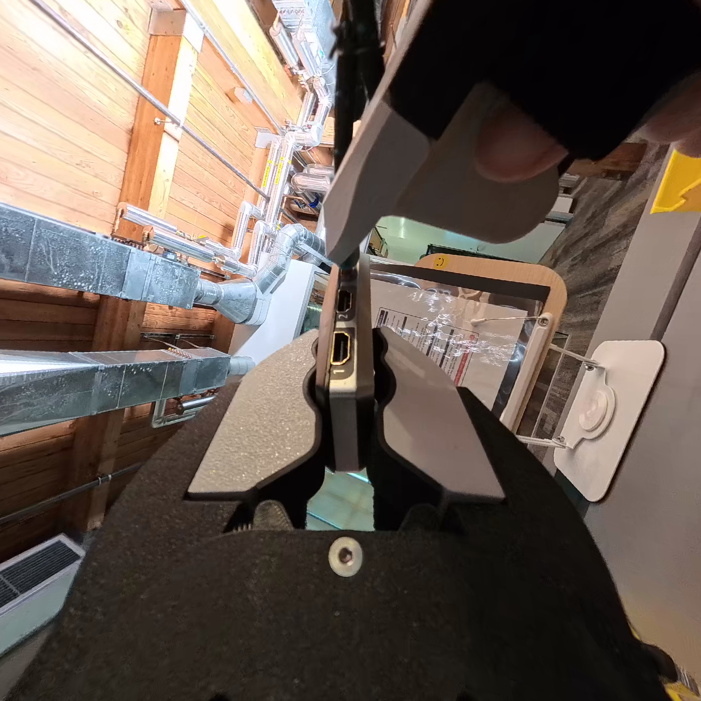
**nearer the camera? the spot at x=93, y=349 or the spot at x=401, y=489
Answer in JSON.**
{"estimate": "spot at x=401, y=489"}

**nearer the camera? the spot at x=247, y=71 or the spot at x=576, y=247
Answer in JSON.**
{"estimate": "spot at x=247, y=71"}

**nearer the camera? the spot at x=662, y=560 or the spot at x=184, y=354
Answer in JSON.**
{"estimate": "spot at x=662, y=560"}

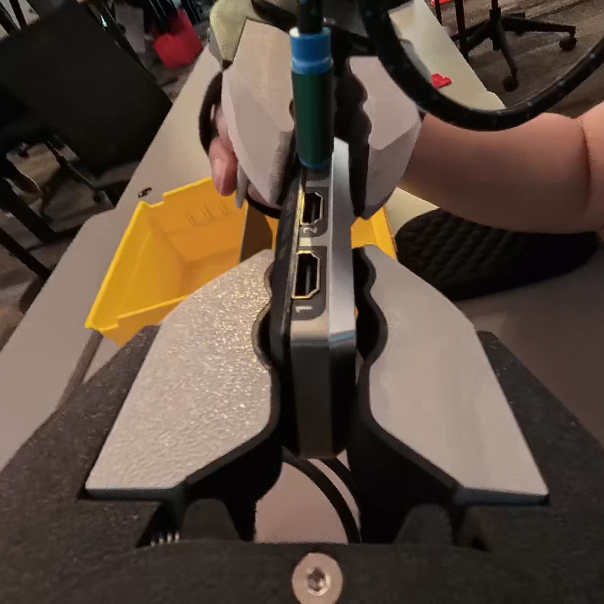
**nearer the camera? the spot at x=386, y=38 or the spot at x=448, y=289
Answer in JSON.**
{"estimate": "spot at x=386, y=38"}

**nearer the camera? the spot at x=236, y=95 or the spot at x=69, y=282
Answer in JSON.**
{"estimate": "spot at x=236, y=95"}

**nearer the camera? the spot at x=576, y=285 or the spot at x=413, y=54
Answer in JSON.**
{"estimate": "spot at x=413, y=54"}

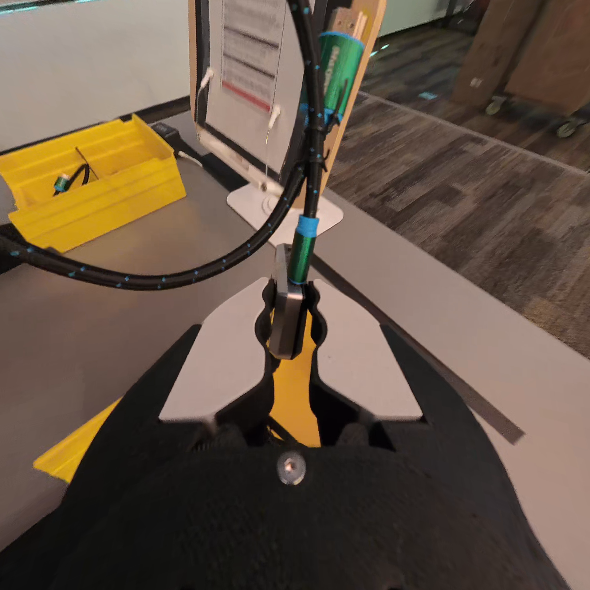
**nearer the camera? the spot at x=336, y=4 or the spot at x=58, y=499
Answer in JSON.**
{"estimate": "spot at x=336, y=4"}

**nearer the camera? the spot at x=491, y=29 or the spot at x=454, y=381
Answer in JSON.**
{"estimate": "spot at x=454, y=381"}

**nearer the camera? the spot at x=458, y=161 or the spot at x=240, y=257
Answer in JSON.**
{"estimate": "spot at x=240, y=257"}

